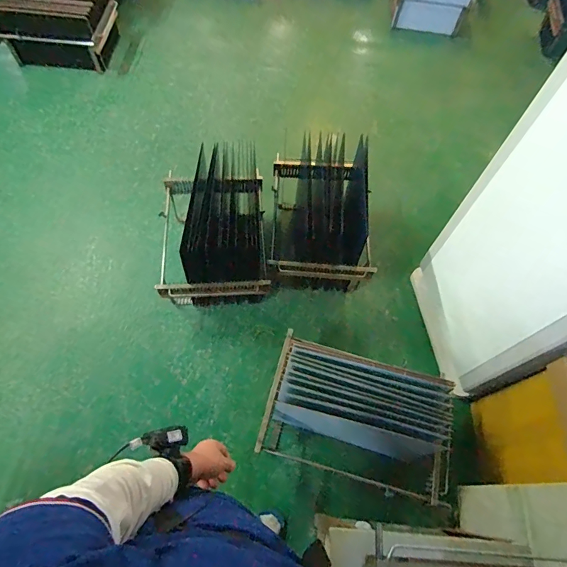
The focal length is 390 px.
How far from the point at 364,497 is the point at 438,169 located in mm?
1550

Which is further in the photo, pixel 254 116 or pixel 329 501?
pixel 254 116

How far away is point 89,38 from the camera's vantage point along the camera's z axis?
2056 millimetres

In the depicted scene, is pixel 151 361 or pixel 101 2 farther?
pixel 101 2

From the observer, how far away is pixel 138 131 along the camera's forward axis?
203.9 cm

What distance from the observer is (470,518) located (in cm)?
112.4

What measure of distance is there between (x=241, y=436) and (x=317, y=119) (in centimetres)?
162.2

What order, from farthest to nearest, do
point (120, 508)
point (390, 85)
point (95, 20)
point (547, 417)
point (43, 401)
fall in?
1. point (390, 85)
2. point (95, 20)
3. point (43, 401)
4. point (547, 417)
5. point (120, 508)

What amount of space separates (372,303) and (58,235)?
1448 mm

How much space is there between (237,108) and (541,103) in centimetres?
152.7

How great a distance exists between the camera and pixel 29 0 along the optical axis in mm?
2010

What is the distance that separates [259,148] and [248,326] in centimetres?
77.7

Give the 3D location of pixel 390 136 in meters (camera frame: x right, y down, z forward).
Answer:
(0.589, -0.811, 2.150)

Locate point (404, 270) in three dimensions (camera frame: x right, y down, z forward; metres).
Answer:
(0.534, -0.057, 1.725)

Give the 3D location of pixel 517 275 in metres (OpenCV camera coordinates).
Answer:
(0.687, -0.023, 1.149)

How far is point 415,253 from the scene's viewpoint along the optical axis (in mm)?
1816

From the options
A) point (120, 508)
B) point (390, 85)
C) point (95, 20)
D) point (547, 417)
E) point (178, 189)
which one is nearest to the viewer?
point (120, 508)

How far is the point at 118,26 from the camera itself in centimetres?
235.9

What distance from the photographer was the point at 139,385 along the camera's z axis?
1.480 meters

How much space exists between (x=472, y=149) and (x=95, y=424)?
2.127 metres

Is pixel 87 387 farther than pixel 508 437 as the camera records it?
Yes

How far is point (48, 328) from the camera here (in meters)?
1.598

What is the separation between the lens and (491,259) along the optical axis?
124.7cm
